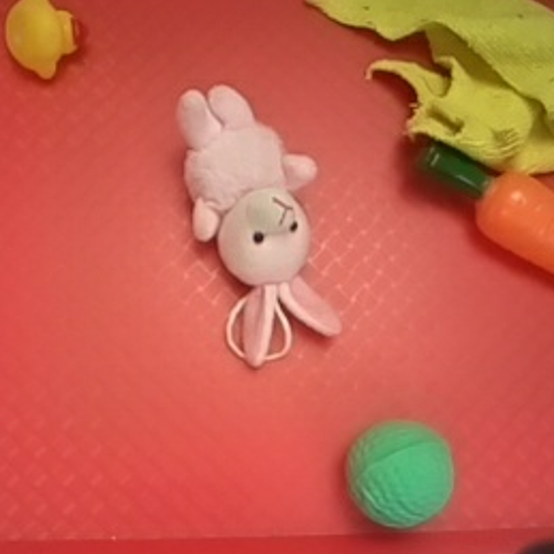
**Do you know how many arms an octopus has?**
Eight arms

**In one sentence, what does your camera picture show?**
It shows a few toys and a crumpled cloth spread out on a red surface.

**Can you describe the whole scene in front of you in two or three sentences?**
I'm looking at a red surface with a pink plush bunny lying near the middle, its ears pointing towards the bottom of the view. A yellow toy duck is in the top left corner, and a yellow-green cloth and an orange carrot-like object with a green top are at the upper right. A green ball sits near the bottom right.

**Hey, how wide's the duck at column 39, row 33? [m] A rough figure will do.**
0.03m

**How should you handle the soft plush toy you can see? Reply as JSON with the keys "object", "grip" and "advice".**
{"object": "pink plush bunny", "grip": "gentle", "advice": "Grasp it around the body and avoid snagging the cord loop by its ears."}

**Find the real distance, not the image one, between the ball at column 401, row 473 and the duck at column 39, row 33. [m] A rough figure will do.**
0.23m

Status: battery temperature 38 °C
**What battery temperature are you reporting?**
38 °C

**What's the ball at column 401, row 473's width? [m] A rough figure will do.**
0.04m

